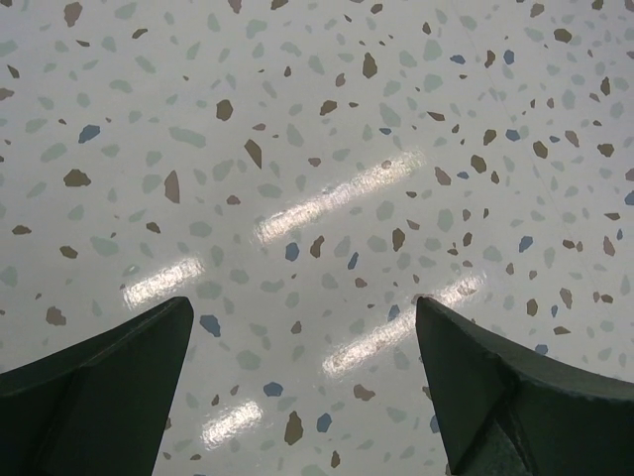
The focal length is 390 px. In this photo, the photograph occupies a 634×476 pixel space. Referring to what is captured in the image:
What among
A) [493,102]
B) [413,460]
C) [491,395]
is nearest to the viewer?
[491,395]

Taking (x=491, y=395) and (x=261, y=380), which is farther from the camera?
(x=261, y=380)

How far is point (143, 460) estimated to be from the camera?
107 millimetres

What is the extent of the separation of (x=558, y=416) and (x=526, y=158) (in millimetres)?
372

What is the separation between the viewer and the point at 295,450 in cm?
31.4

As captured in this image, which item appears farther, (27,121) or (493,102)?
(493,102)

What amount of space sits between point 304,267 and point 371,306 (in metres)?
0.068

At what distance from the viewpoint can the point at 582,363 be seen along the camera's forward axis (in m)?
0.366

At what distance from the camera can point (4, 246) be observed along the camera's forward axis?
292mm

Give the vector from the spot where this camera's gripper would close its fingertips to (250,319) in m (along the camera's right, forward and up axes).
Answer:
(-0.052, 0.170, -0.040)

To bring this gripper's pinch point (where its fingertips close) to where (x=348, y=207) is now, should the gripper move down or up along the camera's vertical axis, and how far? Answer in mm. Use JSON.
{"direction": "up", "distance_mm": 54}

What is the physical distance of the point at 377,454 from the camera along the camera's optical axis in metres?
0.325

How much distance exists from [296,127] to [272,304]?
156 mm

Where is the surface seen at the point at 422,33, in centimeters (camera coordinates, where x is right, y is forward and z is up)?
(9.6, 37.2, 20.2)

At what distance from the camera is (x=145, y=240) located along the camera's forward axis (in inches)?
12.21

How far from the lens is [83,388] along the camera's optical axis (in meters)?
0.080

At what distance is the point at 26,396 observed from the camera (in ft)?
0.212

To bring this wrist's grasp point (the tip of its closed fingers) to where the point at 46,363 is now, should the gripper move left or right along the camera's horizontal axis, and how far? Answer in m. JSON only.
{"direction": "left", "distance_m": 0.053}

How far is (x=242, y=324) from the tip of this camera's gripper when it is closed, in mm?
184

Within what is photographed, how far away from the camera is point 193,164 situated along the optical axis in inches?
12.71

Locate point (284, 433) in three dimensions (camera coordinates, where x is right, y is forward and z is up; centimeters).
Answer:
(-3.2, 31.4, -15.7)

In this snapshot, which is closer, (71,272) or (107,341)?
(107,341)

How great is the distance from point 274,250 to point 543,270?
0.256 m

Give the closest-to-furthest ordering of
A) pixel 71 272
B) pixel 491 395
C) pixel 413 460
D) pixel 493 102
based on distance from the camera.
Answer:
pixel 491 395 < pixel 71 272 < pixel 413 460 < pixel 493 102

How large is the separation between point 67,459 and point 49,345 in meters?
0.270

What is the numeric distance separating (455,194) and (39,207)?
1.154ft

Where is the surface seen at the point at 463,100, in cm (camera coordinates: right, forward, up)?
(13.5, 37.2, 13.6)
